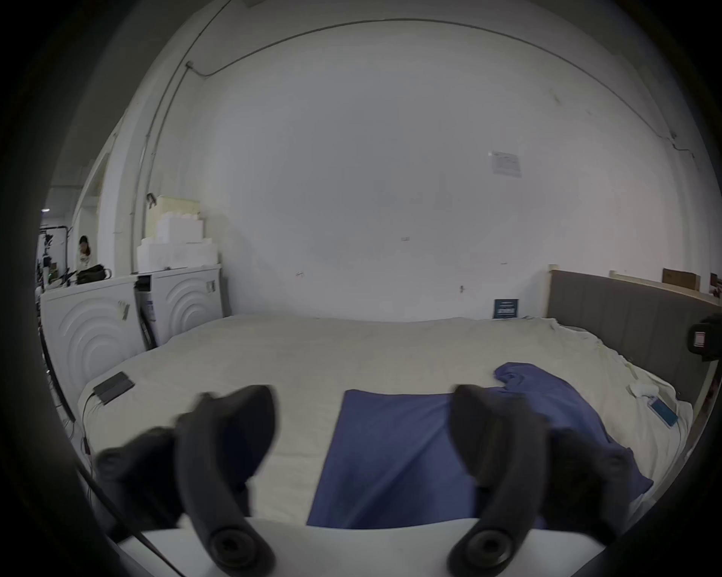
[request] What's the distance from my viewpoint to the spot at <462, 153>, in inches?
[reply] 40.5 inches.
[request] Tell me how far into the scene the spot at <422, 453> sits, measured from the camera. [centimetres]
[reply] 31.0 centimetres.
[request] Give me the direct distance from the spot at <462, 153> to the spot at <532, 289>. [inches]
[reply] 37.3 inches.
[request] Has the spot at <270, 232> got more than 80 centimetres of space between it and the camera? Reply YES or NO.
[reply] YES.
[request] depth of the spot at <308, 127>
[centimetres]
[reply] 114.5 centimetres.
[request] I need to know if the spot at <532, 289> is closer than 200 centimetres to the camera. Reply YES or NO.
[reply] YES.
